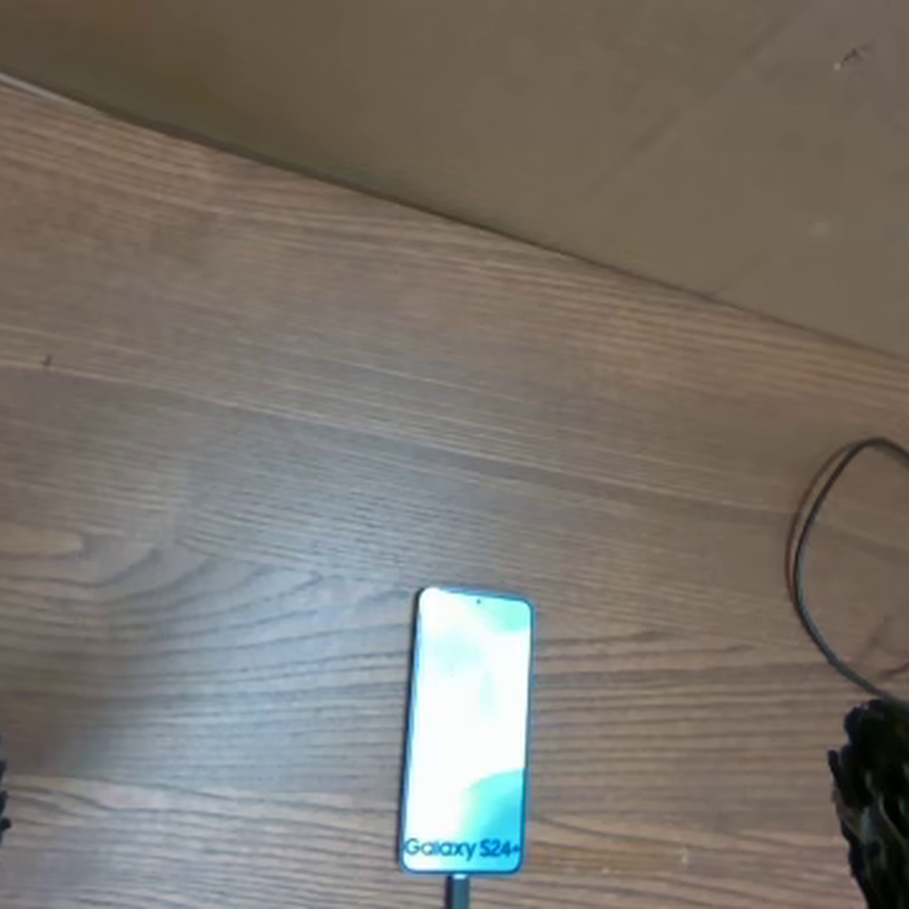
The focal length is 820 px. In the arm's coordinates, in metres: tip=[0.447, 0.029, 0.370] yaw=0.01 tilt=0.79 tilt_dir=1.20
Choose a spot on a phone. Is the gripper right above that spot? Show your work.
Phone: pixel (463, 821)
Where the gripper would land: (150, 687)
Gap right in the image ≈ 0.177 m
Gap up in the image ≈ -0.075 m
Image right, in the arm's axes = (cos(yaw), sin(yaw)) = (cos(0.01), sin(0.01)) = (1.000, 0.010)
Image up, in the arm's axes = (-sin(yaw), cos(yaw)) = (-0.010, 1.000)
Move = gap right · image right + gap up · image up = 0.177 · (1.000, 0.010) + (-0.075) · (-0.010, 1.000) = (0.178, -0.073) m
Target = tip + move = (0.447, 0.029) + (0.178, -0.073) = (0.625, -0.044) m
Length of the move = √(0.178² + (-0.073)²) = 0.192 m
Lined up (within 0.02 m)? 0.192 ≥ 0.02, so no
